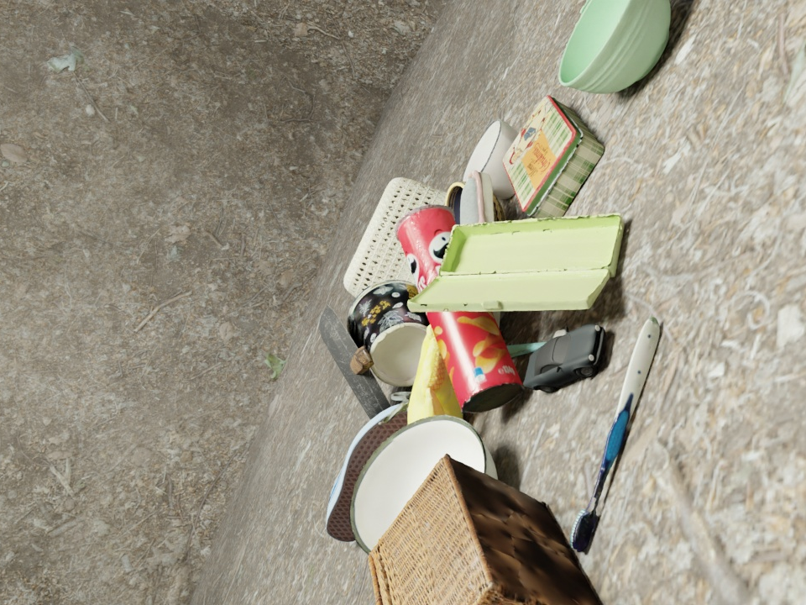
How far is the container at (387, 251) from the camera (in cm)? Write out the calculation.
Edge pixels: (406, 177), (354, 297)
True span across the line of sight: about 21.5 cm
Span in pixels = sqrt((406 - 354)^2 + (297 - 177)^2) = 131 px
Focal length: about 770 px
Distance = focal length * true span / span in pixels = 770 * 21.5 / 131 = 126.4 cm
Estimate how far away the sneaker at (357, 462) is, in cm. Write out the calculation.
Edge pixels: (397, 404), (337, 540)
True span across the line of sight: about 20.4 cm
Span in pixels = sqrt((397 - 337)^2 + (540 - 404)^2) = 149 px
Distance = focal length * true span / span in pixels = 770 * 20.4 / 149 = 105.4 cm
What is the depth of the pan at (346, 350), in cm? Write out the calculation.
Edge pixels: (322, 312), (380, 411)
True span across the line of sight: about 15.8 cm
Span in pixels = sqrt((380 - 322)^2 + (411 - 312)^2) = 115 px
Distance = focal length * true span / span in pixels = 770 * 15.8 / 115 = 105.8 cm
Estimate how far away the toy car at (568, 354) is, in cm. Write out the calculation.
Edge pixels: (524, 375), (603, 344)
True span across the line of sight: about 7.8 cm
Span in pixels = sqrt((603 - 524)^2 + (375 - 344)^2) = 85 px
Distance = focal length * true span / span in pixels = 770 * 7.8 / 85 = 70.7 cm
